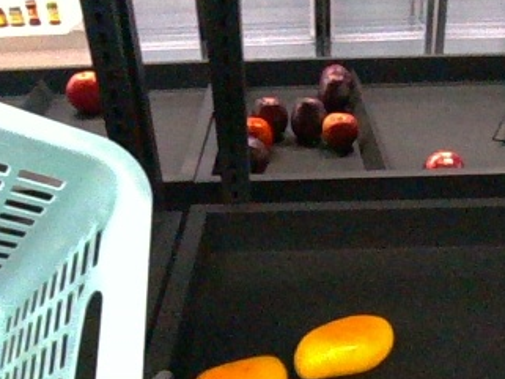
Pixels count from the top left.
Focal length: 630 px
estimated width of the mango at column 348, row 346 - 0.063 meters
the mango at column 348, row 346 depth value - 0.681 meters
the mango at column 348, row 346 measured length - 0.116 meters
